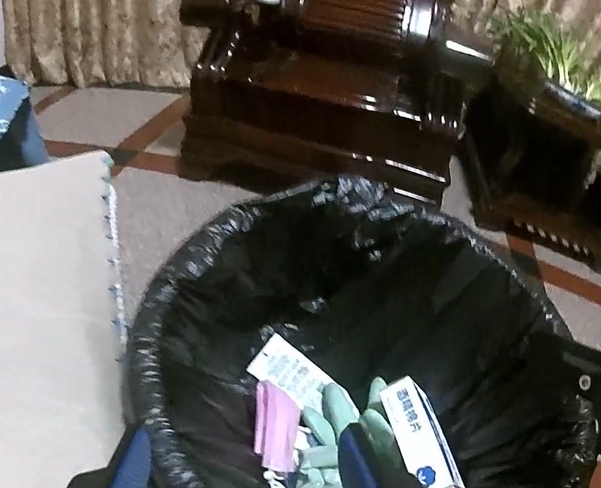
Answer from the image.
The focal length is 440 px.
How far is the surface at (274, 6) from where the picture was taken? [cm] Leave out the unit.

148.2

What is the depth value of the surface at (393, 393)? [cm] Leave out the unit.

34.0

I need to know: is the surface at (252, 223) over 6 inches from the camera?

yes

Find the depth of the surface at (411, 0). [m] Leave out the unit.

1.431

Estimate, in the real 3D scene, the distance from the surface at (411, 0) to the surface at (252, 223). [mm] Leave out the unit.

1500

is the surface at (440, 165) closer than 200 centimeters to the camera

yes

